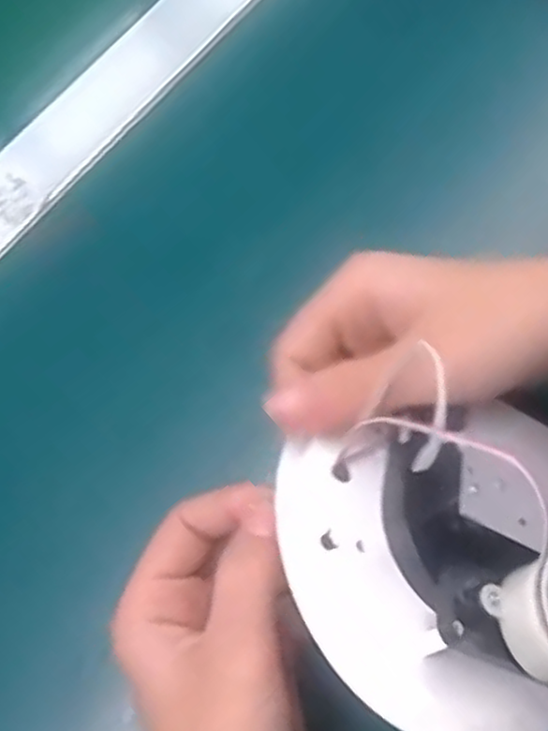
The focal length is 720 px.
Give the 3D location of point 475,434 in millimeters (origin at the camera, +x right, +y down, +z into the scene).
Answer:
(63, 21, 210)

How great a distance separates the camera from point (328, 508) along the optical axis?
20.6 cm

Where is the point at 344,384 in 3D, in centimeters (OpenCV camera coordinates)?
(2.3, 0.6, 21.3)

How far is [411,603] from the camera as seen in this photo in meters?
0.20

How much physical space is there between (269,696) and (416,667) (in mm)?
43

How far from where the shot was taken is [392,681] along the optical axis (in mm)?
188

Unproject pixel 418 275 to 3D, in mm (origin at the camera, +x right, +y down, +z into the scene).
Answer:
(47, -28, 220)

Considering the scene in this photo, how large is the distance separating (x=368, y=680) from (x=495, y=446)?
7.7 cm

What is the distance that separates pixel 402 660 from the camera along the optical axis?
0.19 meters

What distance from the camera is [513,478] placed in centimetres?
20.6

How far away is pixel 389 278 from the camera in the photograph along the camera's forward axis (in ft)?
0.73

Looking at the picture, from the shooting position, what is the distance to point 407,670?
0.623ft

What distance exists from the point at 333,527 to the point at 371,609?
0.03m

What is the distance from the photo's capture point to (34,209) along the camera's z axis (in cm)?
35.1

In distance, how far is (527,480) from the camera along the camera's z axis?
208mm
